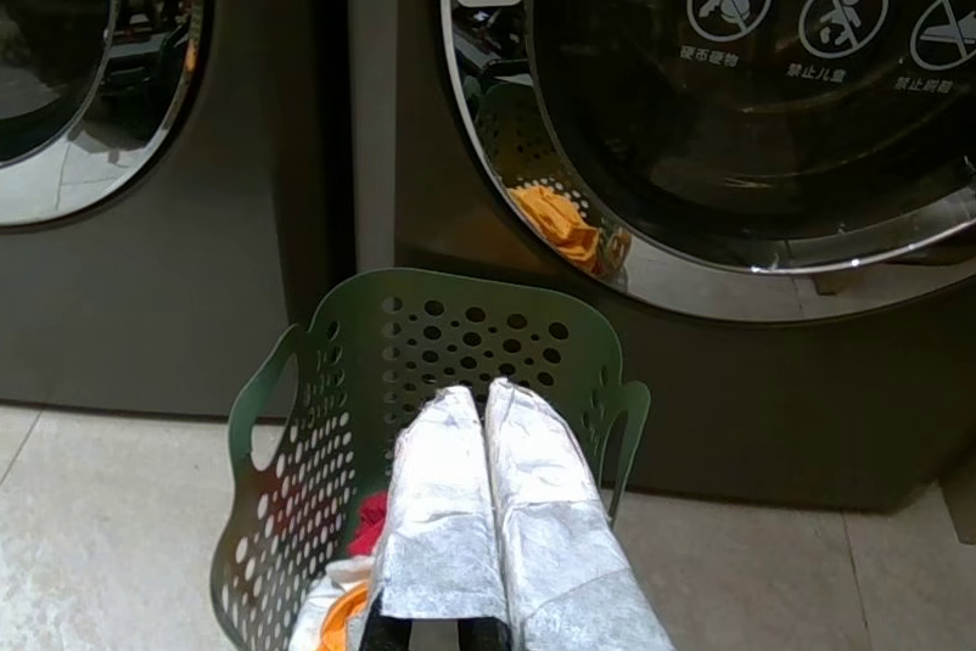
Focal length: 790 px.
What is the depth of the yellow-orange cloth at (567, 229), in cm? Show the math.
True size ≈ 9.0 cm
Edge pixels: (526, 185), (595, 259)
Size in the image = √((595 - 526)² + (259 - 185)²) = 101 px
Distance from the camera = focal length · true size / size in the image = 790 · 9.0 / 101 = 70.4 cm
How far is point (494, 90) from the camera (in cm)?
59.3
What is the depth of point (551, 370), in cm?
77.2
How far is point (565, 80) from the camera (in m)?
0.583
